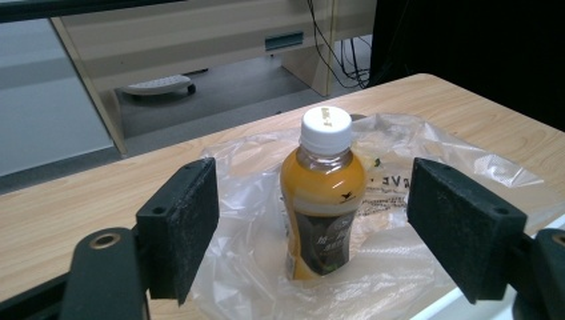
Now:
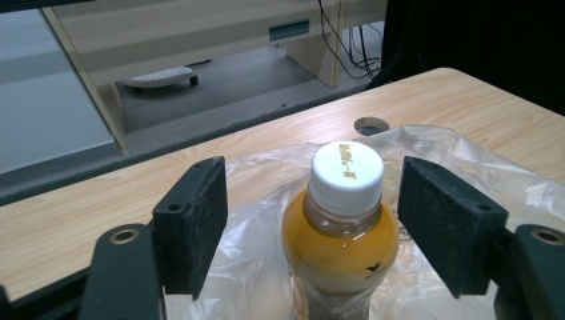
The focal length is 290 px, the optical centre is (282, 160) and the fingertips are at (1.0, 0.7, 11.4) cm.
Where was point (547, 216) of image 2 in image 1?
[490, 181]
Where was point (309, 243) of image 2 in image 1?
[300, 179]
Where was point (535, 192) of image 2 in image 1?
[482, 163]
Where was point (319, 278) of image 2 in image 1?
[307, 206]
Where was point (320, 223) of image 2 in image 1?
[308, 164]
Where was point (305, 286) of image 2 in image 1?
[298, 218]
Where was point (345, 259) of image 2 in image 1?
[326, 187]
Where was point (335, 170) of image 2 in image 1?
[318, 122]
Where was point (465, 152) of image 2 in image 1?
[429, 134]
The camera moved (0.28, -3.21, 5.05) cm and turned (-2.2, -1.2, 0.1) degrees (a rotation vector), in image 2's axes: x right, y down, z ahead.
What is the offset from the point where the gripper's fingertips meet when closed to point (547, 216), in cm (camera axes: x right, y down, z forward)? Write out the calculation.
Same point in image 1: (490, 181)
Lens distortion: small
Without the rotation = (490, 181) rotated by (2.2, 1.2, -0.1) degrees = (499, 170)
Disparity in x = 499 - 547 = -48 px
Pixels from centre = 499 - 282 = 217 px
Depth = (focal length * move right - pixels from centre * move ahead) / disparity = (290 * 0.28 - 217 * 5.05) / (-48) = (81.2 - 1095.85) / (-48) = -1014.65 / (-48) = 21.1 cm
Right of the camera: about 19.4 cm
Down from the camera: about 4.2 cm
From the fingertips = (right, down, depth) - fingertips = (19.4, 4.2, 21.1) - (1.0, 0.7, 11.4) = (18.4, 3.5, 9.7) cm
Would closing now pinch that exact spot? no
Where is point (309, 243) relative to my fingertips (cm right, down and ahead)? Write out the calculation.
Same point in image 1: (300, 179)
Lens distortion: small
Without the rotation = (300, 179) rotated by (2.2, 1.2, -0.1) degrees = (306, 168)
Disparity in y = 168 - 243 = -75 px
Pixels from centre = 168 - 160 = 8 px
Depth = (focal length * move down - pixels from centre * move ahead) / disparity = (290 * (-3.21) - 8 * 5.05) / (-75) = (-930.9 - 40.4) / (-75) = -971.3 / (-75) = 13.0 cm
Right of the camera = (x - centre x) * depth / focal length = (309 - 282) * 13.0 / 290 = 1.2 cm
Down from the camera = (y - centre y) * depth / focal length = (243 - 160) * 13.0 / 290 = 3.7 cm
From the fingertips = (right, down, depth) - fingertips = (1.2, 3.7, 13.0) - (1.0, 0.7, 11.4) = (0.2, 3.0, 1.6) cm
Would closing now pinch that exact spot? no
